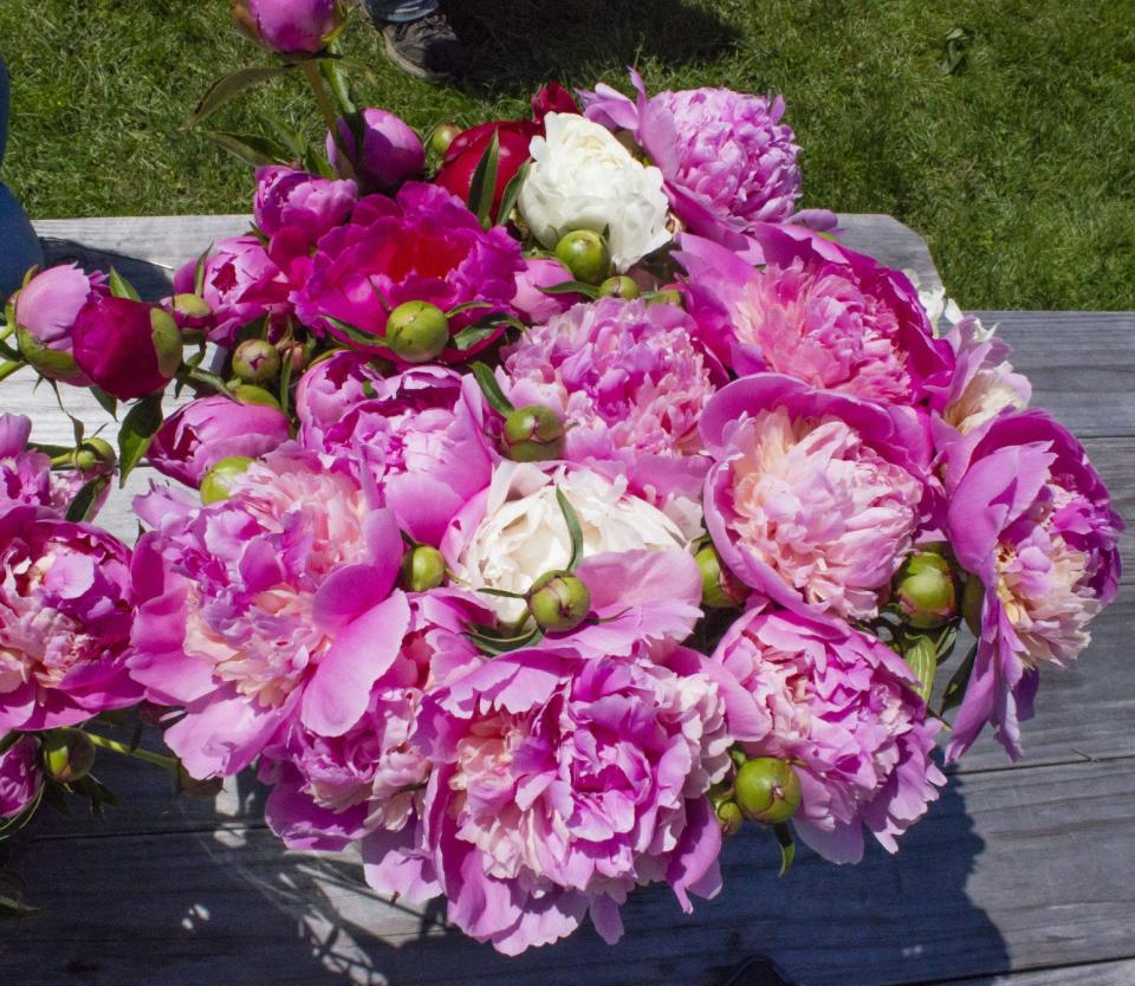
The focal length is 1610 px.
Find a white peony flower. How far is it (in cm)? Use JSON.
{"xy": [544, 529], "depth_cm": 70.7}
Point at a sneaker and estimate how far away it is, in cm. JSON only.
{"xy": [425, 47], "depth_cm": 206.4}
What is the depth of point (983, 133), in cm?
229.5
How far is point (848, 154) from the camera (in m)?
2.166
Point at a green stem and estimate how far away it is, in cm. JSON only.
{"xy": [329, 116], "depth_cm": 81.4}
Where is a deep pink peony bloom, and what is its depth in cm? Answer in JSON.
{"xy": [1026, 560], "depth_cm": 74.3}
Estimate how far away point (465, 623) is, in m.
0.695
